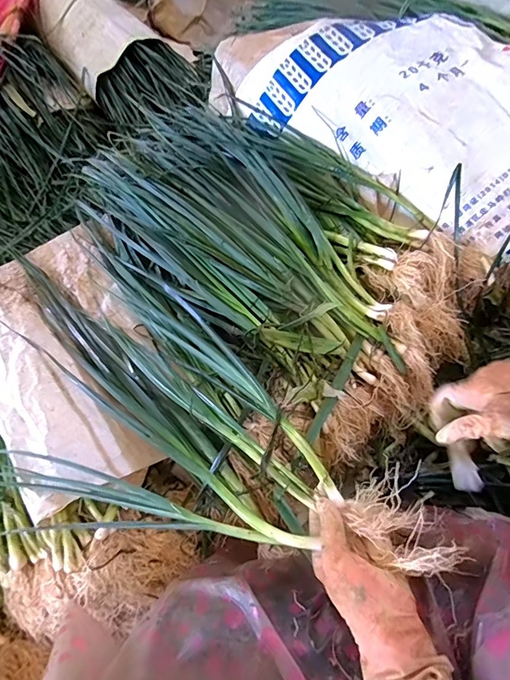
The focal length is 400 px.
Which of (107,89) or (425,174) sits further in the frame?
(107,89)

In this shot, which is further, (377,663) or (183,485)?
(183,485)

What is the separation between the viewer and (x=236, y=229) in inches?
25.77

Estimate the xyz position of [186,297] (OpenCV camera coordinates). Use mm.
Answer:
(-114, -71, 661)

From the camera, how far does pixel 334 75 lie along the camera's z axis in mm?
734

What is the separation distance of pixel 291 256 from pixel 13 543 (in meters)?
0.605

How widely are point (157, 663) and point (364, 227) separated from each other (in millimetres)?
635

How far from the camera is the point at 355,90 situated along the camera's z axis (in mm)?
711

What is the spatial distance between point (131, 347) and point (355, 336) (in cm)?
35.8

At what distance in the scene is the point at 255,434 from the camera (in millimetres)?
560

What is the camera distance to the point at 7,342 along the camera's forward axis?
71.3 cm

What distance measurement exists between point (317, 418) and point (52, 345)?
49.0 cm

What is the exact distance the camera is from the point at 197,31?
158.5 centimetres

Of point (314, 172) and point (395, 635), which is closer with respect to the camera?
point (395, 635)

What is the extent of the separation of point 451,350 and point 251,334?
333mm

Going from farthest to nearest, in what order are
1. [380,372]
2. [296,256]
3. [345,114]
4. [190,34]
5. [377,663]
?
[190,34] > [345,114] > [296,256] > [380,372] > [377,663]

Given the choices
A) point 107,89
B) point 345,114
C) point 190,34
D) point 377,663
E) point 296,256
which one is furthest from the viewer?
point 190,34

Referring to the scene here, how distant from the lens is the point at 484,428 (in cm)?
37.5

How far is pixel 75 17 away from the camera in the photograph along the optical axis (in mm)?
1213

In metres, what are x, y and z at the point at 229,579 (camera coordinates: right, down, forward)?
(-0.028, 0.263, 0.435)

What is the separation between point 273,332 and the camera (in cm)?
58.6

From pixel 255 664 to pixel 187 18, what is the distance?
2.040 meters

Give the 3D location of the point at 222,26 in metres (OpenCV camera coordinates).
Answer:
(-0.129, -1.254, 1.584)
